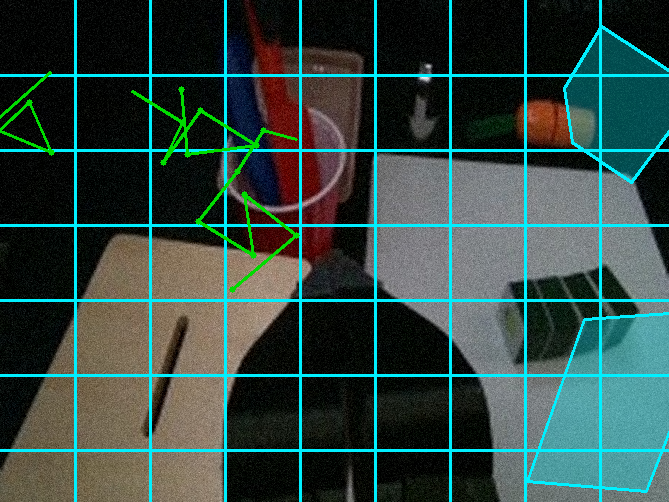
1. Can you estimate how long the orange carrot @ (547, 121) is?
approx. 8 cm
